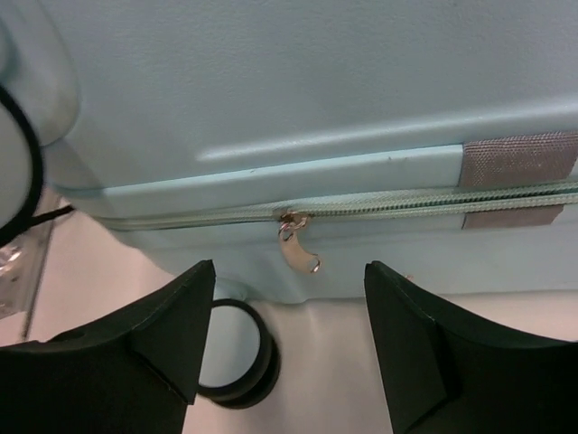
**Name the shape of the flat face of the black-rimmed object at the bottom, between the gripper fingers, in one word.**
Round

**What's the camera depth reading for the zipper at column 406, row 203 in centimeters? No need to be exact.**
13 centimeters

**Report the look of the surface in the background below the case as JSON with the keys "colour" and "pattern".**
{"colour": "pale pinkish white", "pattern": "plain"}

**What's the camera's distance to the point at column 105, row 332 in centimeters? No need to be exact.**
8 centimeters

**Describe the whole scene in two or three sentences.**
A pale blue-grey case with a zipper running across it fills most of the view, with a metal pull hanging near the middle and a grey-brown fabric patch at the right. Two dark gripper fingers reach in from the bottom, and a round, black-rimmed object sits between them. More black-rimmed and shiny parts show at the left edge, against a pale pinkish surface.

